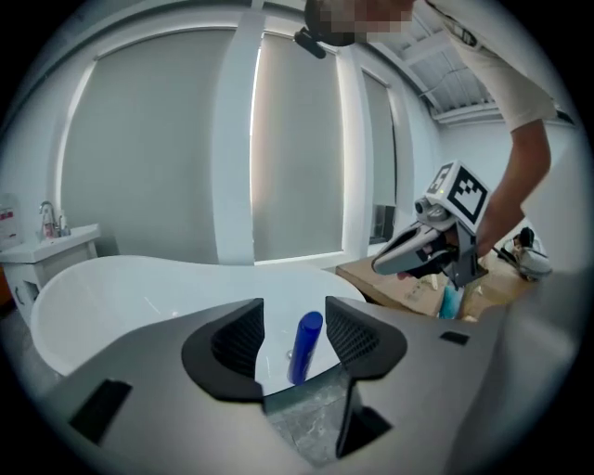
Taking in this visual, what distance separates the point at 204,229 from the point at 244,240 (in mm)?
291

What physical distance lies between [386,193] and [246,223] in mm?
1524

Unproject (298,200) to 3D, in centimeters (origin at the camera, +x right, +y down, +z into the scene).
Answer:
(1.0, -25.2, 99.3)

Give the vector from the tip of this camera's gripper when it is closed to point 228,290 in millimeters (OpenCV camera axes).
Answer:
(-354, 228, 534)

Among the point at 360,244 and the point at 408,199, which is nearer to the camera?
the point at 360,244

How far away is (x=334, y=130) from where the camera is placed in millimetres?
1020

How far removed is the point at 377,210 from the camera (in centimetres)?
153.8

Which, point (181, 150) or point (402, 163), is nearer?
point (181, 150)

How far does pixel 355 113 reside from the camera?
947 millimetres

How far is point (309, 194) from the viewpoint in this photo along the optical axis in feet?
3.340

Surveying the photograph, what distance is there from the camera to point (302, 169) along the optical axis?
3.167 feet

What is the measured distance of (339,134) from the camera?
3.434 ft

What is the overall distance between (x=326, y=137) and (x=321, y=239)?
84.9 cm

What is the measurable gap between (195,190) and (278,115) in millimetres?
780

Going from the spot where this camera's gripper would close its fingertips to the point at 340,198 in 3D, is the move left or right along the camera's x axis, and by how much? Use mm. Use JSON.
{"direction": "right", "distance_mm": 359}

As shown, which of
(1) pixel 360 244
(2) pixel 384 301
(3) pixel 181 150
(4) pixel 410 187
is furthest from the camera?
(4) pixel 410 187

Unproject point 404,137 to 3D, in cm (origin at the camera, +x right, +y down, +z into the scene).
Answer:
(134.2, -122.9, 128.2)

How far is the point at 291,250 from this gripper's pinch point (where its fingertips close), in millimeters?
924

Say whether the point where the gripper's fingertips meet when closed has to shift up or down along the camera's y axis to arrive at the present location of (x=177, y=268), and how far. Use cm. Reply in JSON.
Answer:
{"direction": "down", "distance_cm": 11.6}

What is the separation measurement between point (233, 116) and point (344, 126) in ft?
3.192

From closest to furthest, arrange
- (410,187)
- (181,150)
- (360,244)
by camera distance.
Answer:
1. (181,150)
2. (360,244)
3. (410,187)

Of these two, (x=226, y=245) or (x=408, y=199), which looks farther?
(x=408, y=199)

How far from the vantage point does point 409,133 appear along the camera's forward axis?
121.3cm

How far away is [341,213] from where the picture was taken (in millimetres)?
1169

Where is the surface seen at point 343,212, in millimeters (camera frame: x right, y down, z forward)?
(409, -199, 1179)

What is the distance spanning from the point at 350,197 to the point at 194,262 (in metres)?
1.267

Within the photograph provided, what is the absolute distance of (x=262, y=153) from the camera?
0.841 m
